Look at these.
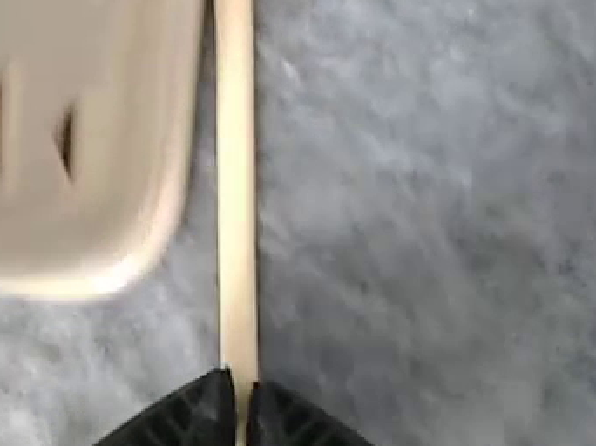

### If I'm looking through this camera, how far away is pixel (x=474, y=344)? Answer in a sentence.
The camera is 0.114 m from pixel (x=474, y=344).

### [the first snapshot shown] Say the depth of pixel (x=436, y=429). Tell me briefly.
Maybe 0.115 m.

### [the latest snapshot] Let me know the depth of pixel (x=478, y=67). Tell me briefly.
0.115 m, roughly.

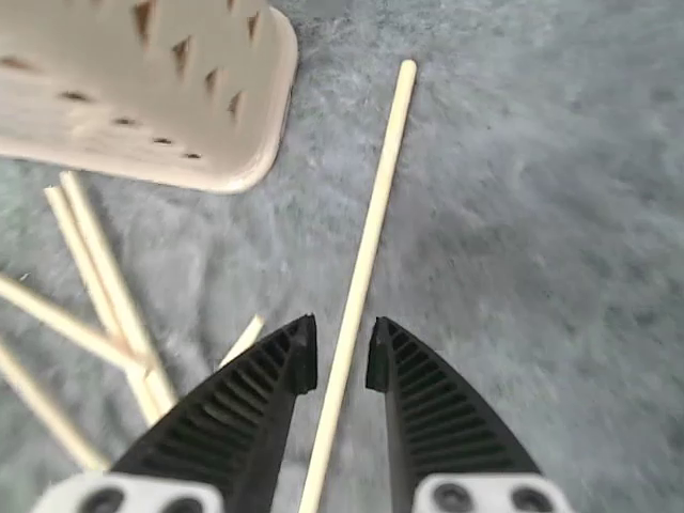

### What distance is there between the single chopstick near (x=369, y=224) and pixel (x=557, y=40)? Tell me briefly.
approx 0.088 m

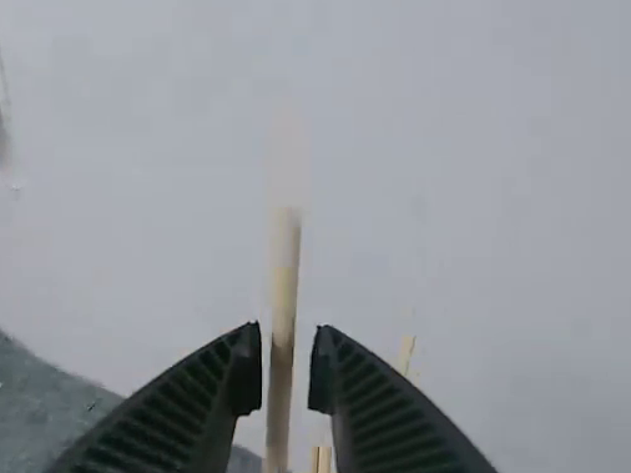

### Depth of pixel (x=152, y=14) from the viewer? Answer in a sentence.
It's 0.357 m away.

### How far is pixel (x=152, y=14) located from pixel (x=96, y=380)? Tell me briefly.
About 0.344 m, straight-line.

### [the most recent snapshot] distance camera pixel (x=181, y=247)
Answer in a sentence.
It's about 0.429 m away.

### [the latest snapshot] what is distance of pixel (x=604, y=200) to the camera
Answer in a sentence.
It's roughly 0.291 m from the lens.

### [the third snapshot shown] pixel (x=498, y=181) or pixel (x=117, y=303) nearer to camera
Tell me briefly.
Going with pixel (x=498, y=181).

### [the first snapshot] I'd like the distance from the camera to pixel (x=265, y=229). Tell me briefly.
Maybe 0.121 m.

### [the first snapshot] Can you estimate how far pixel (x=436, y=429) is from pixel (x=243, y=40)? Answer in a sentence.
It's about 0.065 m.

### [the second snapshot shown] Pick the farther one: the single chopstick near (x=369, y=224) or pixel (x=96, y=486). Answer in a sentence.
It's the single chopstick near (x=369, y=224).

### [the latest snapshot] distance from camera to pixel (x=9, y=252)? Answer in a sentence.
It's 0.509 m away.

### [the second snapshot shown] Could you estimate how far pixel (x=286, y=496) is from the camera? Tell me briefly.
Roughly 0.162 m.

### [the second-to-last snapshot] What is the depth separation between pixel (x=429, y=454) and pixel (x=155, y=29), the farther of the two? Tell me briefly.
Roughly 0.025 m.

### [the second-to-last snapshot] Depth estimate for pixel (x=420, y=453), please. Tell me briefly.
0.084 m, roughly.

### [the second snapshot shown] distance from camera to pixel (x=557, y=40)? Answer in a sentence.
The depth is 0.162 m.

